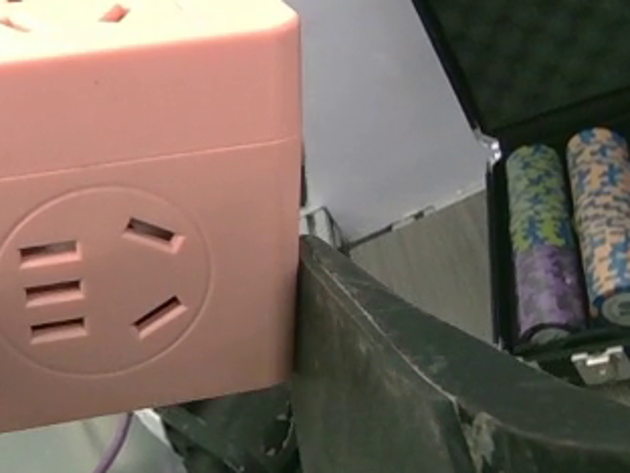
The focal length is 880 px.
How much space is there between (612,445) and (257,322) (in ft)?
0.274

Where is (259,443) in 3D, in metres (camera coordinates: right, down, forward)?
(-0.033, 0.115, 0.506)

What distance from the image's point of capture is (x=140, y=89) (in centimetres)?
11.3

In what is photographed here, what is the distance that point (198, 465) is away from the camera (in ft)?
1.664

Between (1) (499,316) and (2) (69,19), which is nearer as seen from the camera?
(2) (69,19)

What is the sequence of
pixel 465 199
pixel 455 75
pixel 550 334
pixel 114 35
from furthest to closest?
pixel 465 199 → pixel 455 75 → pixel 550 334 → pixel 114 35

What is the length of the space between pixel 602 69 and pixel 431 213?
17.6cm

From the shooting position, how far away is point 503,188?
68.2 centimetres

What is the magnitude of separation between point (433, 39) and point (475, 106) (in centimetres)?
6.3

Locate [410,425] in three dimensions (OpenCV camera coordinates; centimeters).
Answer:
(0.8, 1.7, 8.8)

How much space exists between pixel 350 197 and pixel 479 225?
0.139m

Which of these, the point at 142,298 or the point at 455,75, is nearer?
the point at 142,298

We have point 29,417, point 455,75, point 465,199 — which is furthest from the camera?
point 465,199

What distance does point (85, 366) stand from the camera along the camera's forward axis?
0.132 meters

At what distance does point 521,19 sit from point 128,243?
1.984ft

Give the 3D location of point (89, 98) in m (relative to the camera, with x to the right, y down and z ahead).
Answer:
(-0.029, -0.018, 0.111)

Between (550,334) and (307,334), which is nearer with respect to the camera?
(307,334)

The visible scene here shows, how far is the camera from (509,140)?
71.7 centimetres

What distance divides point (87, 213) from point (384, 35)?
0.641 meters

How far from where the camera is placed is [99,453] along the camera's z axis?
0.752 meters

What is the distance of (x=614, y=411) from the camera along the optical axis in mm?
81

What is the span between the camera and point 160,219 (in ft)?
0.403

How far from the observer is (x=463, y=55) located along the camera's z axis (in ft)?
2.300
